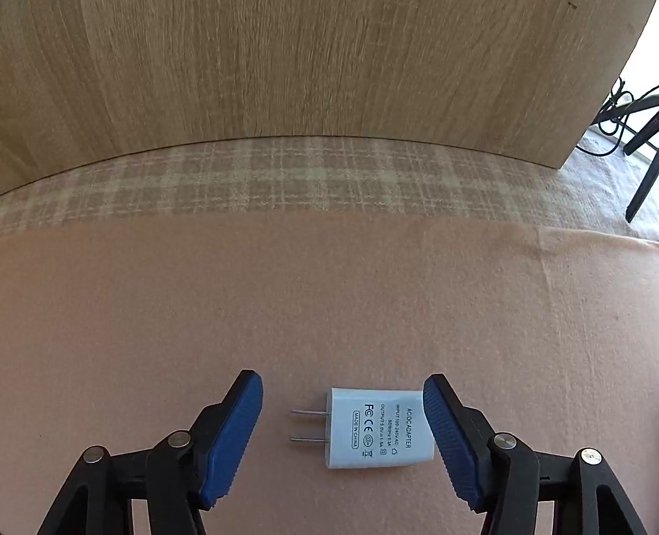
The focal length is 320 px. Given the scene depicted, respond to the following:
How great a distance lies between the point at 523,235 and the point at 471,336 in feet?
0.301

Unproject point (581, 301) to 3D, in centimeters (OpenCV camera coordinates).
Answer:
(18.9, 2.1, 18.1)

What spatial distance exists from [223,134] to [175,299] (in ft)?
0.388

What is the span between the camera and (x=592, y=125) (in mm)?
298

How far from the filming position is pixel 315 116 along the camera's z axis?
19.6 centimetres

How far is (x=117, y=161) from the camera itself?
19.1cm

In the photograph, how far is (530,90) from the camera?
6.79 inches

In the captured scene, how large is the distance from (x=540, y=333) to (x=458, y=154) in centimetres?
14.7

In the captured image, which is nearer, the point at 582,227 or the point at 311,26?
the point at 311,26

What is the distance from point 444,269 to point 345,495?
0.445 feet

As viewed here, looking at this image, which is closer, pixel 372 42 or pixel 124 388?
pixel 124 388

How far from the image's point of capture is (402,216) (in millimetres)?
190

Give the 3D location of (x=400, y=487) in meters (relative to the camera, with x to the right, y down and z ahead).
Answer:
(0.034, 0.108, 0.126)

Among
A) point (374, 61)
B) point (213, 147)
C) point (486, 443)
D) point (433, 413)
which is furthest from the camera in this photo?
point (213, 147)

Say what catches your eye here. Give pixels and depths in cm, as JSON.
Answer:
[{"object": "adapter", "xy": [377, 428], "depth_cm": 11.7}, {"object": "pink counter", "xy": [342, 302], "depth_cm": 16.3}]

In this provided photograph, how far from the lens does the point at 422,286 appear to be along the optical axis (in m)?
0.172

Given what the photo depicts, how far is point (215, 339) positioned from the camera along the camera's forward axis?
149 millimetres

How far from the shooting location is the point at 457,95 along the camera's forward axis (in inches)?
7.24
